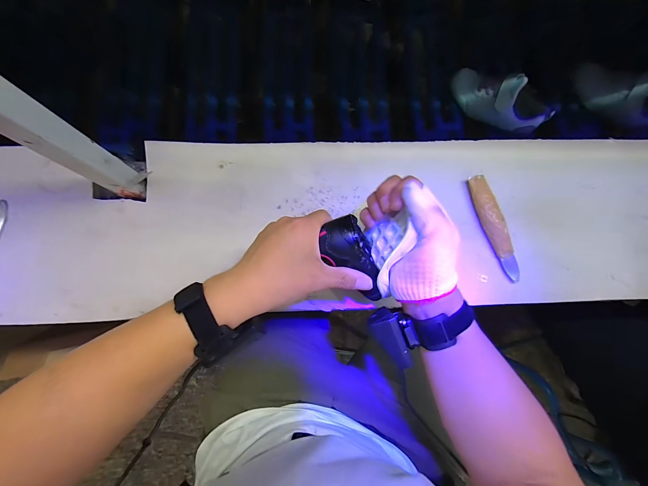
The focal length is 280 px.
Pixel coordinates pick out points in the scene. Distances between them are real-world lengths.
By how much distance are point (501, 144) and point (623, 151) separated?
8.20 inches

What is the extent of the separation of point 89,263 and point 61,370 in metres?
0.230

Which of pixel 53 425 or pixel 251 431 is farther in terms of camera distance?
pixel 251 431

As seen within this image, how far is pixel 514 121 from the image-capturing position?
495 millimetres

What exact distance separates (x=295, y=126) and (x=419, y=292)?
1.241ft

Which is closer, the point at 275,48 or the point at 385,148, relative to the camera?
the point at 385,148

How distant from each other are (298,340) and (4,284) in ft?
1.409

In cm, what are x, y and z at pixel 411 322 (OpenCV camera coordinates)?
(10.0, 9.1, 32.4)

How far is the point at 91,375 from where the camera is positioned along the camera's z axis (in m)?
0.223

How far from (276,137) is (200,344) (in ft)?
1.260

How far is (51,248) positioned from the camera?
0.397 meters

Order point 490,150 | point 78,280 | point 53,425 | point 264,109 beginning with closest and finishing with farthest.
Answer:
1. point 53,425
2. point 78,280
3. point 490,150
4. point 264,109

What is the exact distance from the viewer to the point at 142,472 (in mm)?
972

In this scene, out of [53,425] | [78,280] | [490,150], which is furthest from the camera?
[490,150]

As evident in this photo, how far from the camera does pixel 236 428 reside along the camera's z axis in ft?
1.427

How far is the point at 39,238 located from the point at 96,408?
0.317 metres

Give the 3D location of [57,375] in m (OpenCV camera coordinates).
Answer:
(-0.206, 0.102, 0.218)

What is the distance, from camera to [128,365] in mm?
236

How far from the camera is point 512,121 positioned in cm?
49.7

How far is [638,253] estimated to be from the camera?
1.459 ft

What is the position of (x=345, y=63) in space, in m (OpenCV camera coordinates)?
(0.040, -0.343, 0.542)

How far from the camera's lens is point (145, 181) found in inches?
16.03

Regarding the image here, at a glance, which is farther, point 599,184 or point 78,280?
point 599,184
